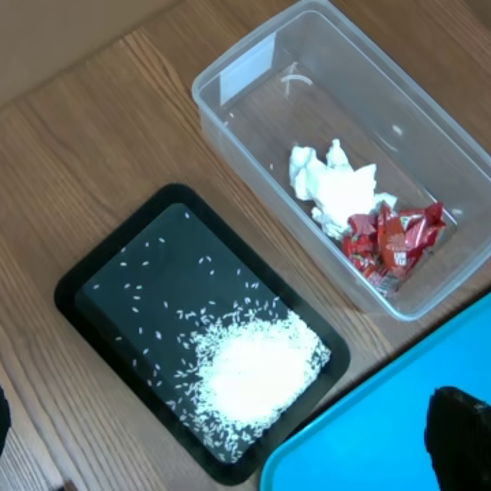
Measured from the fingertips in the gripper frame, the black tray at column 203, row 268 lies 0.017 m left, 0.168 m down and 0.366 m forward.
